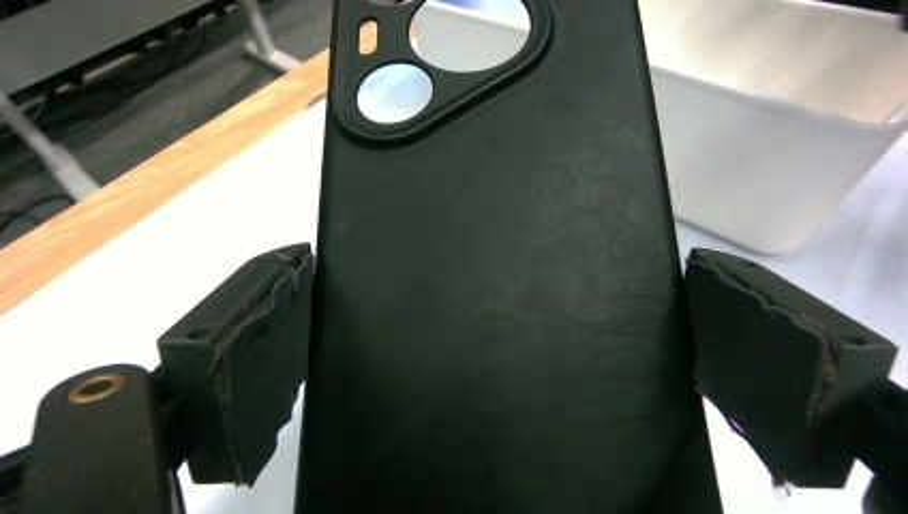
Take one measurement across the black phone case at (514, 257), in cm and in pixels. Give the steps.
True span ≈ 7.3 cm
Edge pixels: (318, 257), (677, 257)
Apparent span = 677 − 318 = 359 px
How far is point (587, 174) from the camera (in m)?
0.093
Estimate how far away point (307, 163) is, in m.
0.347
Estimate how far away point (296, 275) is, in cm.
8.9
